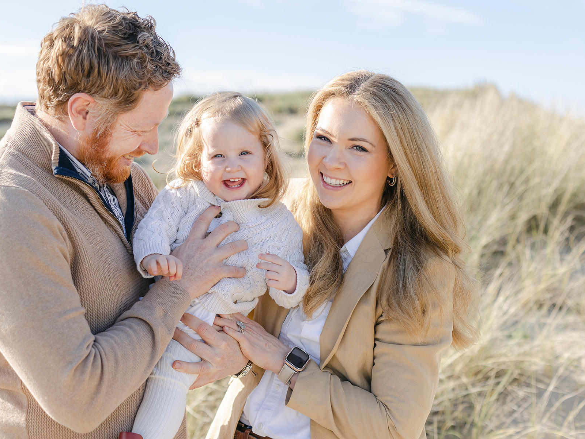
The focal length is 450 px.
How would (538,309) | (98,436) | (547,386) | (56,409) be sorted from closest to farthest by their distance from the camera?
(56,409) < (98,436) < (547,386) < (538,309)

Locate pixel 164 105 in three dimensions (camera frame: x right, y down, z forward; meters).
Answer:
(-0.59, -0.52, 2.09)

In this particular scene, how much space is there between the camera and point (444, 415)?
3.78 metres

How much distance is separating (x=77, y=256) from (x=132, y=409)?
2.41 feet

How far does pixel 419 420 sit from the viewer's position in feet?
6.97

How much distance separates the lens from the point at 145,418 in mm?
1930

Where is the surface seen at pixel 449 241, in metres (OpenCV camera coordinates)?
(0.83, 0.11, 2.39)

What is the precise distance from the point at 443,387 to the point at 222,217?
8.43ft

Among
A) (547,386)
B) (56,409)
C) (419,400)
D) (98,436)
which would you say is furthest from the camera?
(547,386)

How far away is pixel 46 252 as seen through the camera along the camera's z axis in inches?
59.4

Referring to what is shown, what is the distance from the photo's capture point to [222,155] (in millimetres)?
2387

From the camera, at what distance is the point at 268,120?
2.51 meters

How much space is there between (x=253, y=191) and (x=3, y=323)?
1363 mm

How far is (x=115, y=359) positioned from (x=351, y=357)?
113 cm

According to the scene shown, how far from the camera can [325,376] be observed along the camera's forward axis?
7.20 feet

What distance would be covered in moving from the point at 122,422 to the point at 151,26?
67.8 inches

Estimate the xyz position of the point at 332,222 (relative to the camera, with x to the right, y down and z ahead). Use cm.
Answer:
(24, 2, 276)

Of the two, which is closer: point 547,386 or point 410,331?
point 410,331

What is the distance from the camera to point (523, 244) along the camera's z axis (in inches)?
228

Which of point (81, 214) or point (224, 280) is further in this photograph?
point (224, 280)

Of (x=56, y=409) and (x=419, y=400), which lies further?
(x=419, y=400)

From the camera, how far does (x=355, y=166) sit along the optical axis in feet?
8.04

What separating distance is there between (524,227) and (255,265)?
490 centimetres
